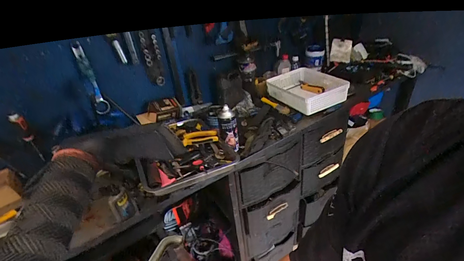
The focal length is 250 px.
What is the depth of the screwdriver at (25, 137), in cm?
79.1
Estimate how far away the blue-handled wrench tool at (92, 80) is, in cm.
87.7
